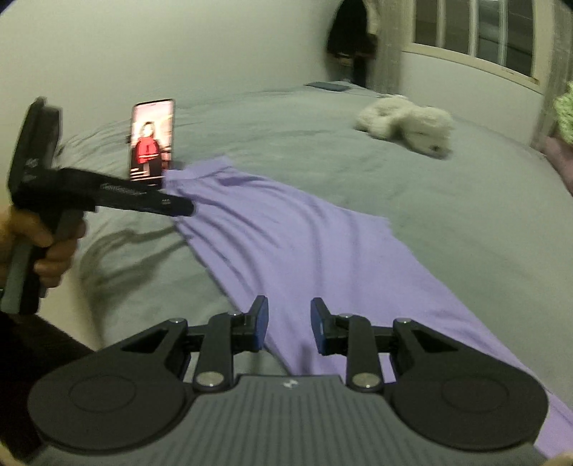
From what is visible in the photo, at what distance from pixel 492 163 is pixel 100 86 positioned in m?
1.821

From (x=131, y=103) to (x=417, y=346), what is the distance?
1.747 metres

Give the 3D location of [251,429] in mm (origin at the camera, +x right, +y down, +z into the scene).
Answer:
(-7, 37, 41)

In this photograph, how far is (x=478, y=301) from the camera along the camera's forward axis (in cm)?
21.2

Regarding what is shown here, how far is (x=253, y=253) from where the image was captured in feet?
0.839

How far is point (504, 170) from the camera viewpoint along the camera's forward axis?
0.540m

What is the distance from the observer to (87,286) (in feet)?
0.722

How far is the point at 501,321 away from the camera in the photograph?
0.189 m

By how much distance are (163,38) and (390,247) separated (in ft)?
5.706

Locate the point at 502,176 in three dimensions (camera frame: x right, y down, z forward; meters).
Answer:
(0.537, -0.154, 0.499)

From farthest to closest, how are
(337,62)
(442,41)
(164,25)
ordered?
(337,62)
(442,41)
(164,25)

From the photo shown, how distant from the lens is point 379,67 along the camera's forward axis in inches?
81.79

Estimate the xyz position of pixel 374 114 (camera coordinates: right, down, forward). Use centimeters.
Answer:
(23.5, -34.1, 65.6)

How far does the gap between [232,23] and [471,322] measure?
2066 millimetres

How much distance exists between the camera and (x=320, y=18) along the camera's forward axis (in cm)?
186.1

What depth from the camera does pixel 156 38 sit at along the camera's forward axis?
3.660 ft

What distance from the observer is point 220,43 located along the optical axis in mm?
1431

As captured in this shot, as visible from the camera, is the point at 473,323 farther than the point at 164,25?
No

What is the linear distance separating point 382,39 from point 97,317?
9.111 ft

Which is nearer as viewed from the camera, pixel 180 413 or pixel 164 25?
pixel 180 413

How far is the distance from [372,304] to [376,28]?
2.664 metres

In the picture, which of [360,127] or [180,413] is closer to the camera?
[180,413]

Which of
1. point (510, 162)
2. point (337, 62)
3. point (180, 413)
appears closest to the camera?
point (180, 413)
